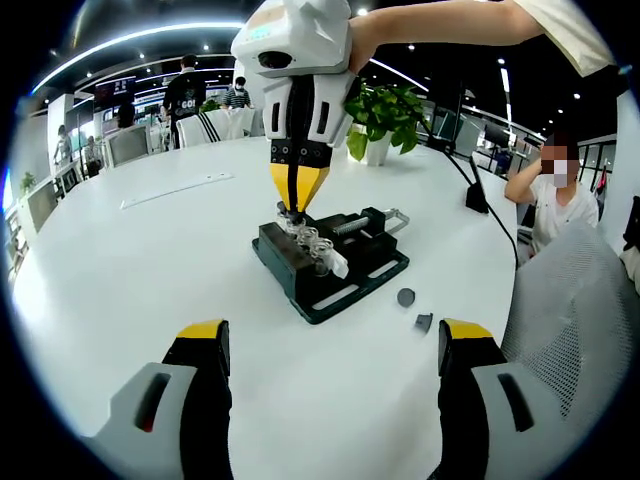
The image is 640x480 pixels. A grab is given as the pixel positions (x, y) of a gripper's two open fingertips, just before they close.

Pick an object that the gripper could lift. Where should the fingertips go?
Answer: [[390, 294], [417, 306]]

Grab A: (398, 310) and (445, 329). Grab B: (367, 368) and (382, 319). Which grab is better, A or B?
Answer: A

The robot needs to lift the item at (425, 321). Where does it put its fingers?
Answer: [[406, 313], [437, 334]]

